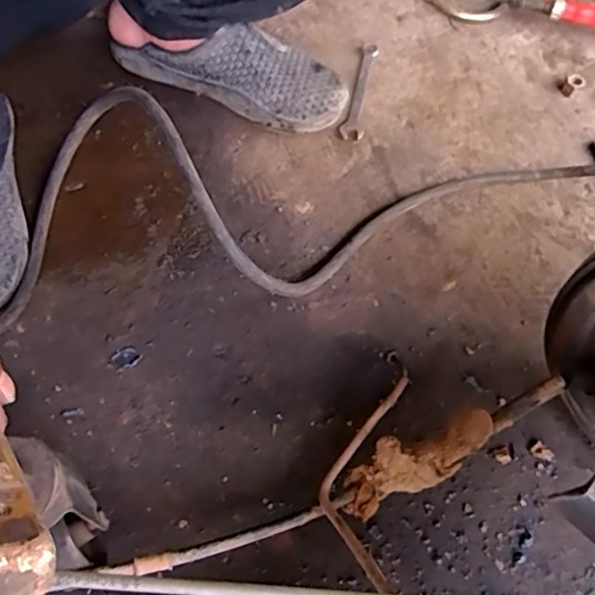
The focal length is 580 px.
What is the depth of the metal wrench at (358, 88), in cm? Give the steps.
Edges: (366, 43), (348, 141)
Actual size across the line of sight: about 11.4 cm
Size in pixels = sqrt((366 - 348)^2 + (141 - 43)^2) = 100 px
Depth = focal length * actual size / size in pixels = 580 * 11.4 / 100 = 66.1 cm
